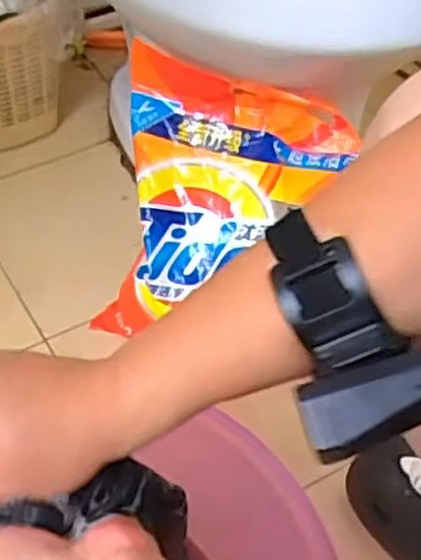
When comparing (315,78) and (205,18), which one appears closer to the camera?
(205,18)

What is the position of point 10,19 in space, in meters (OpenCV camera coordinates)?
(-0.256, -0.330, 0.950)

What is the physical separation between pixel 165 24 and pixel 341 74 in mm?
164

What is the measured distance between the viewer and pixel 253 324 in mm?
321

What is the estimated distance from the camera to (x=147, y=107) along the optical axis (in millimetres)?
782

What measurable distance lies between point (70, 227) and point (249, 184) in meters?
0.359

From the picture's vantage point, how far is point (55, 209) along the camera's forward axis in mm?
1045

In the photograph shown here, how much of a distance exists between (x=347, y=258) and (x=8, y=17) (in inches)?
30.93

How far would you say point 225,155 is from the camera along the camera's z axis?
0.770m

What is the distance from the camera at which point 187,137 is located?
2.561ft

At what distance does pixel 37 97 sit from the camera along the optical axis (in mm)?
1069

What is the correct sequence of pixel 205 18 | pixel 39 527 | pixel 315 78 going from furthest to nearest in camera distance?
pixel 315 78, pixel 205 18, pixel 39 527

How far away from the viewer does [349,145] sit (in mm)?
722

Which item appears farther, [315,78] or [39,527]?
[315,78]

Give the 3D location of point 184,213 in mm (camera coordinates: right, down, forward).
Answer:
(-28, -67, 770)

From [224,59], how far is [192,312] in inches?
16.72

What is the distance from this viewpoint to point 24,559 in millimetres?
291

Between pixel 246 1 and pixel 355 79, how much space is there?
0.137 m

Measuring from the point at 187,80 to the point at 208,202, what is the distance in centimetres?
12.3

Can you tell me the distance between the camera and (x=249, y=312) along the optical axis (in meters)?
0.323

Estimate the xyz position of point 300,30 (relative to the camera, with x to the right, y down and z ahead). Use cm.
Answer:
(6.8, -19.3, 60.4)

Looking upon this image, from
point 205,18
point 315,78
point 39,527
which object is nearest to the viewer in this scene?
point 39,527
